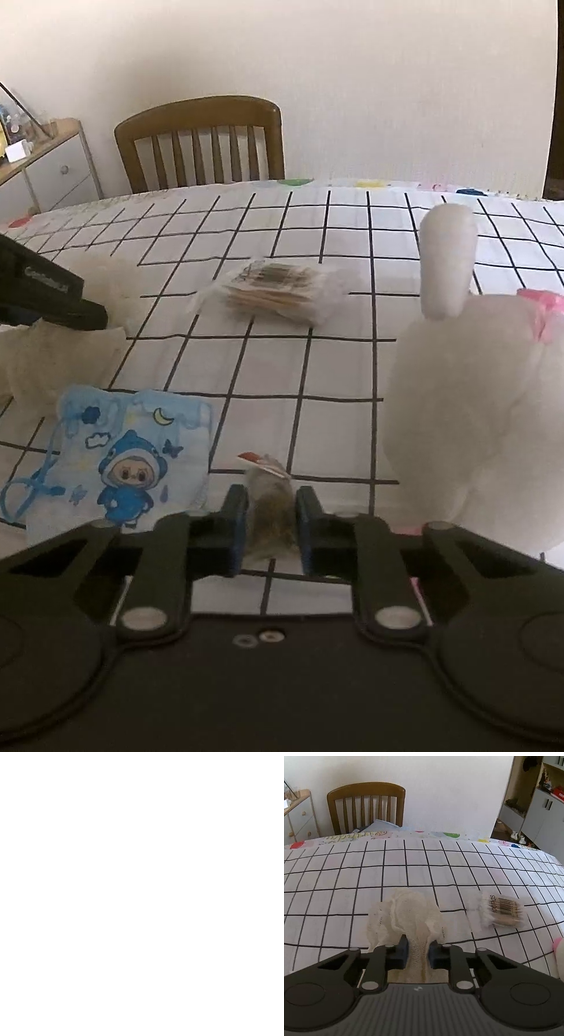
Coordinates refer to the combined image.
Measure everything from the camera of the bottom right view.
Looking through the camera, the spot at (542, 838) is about 1697 millimeters away.
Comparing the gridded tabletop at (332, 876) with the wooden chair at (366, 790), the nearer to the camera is the gridded tabletop.
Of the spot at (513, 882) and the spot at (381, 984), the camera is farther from the spot at (513, 882).
